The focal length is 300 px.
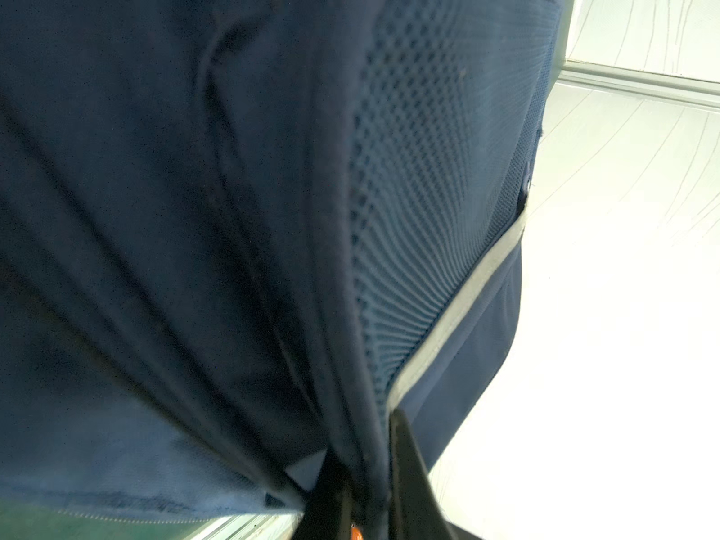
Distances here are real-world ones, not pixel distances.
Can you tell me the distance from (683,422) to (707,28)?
584mm

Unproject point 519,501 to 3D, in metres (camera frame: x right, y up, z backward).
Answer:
(0.324, -0.438, -0.618)

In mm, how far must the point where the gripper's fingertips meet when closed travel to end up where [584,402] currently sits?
667

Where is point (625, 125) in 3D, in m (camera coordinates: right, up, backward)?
(0.517, 0.263, -0.569)

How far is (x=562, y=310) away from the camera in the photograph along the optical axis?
599 mm

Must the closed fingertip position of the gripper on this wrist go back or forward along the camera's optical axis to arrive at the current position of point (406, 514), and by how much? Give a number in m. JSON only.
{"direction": "back", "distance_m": 0.035}

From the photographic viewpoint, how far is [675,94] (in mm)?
525

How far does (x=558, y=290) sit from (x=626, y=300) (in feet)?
0.354

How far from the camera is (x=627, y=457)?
0.537 metres

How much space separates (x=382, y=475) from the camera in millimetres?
76

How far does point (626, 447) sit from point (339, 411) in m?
0.721

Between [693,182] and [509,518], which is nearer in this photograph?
[693,182]

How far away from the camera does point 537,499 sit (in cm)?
60.2

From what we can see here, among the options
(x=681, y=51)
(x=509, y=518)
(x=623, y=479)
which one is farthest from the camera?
(x=509, y=518)

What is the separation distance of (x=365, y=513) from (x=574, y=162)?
737 mm

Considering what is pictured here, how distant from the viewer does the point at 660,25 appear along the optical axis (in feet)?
1.509

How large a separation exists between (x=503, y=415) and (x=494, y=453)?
0.080 meters

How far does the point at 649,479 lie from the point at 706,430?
0.118 m

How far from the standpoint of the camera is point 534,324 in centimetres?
62.1

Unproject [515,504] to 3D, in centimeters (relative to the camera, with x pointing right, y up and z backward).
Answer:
(31.8, -44.5, -62.1)

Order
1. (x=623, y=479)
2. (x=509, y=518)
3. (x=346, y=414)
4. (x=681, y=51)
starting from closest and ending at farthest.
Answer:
(x=346, y=414) < (x=681, y=51) < (x=623, y=479) < (x=509, y=518)

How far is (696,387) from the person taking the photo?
0.497 meters

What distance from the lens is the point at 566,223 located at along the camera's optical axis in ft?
1.988

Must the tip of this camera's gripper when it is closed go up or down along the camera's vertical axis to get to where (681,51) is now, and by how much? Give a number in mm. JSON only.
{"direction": "up", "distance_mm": 386}

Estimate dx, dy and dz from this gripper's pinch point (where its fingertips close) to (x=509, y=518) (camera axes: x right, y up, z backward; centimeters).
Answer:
(30.6, -42.7, -53.0)

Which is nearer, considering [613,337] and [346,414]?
[346,414]
